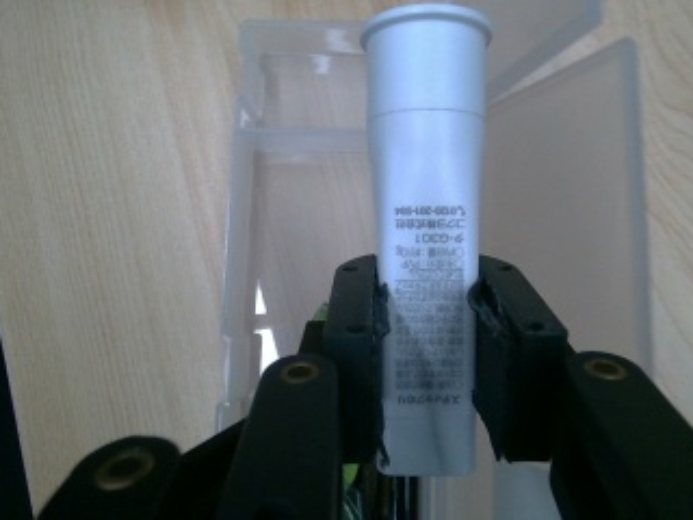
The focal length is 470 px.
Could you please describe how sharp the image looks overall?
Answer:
Slightly soft and grainy
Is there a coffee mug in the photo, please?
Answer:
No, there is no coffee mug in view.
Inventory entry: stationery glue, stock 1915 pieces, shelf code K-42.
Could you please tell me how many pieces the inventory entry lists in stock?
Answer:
The entry lists 1915 pieces in stock.
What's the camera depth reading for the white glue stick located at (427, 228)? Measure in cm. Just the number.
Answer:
8.5
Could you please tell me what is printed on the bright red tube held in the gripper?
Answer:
The tube is actually white or pale bluish, not red, and it carries dark Japanese text, including "G301".
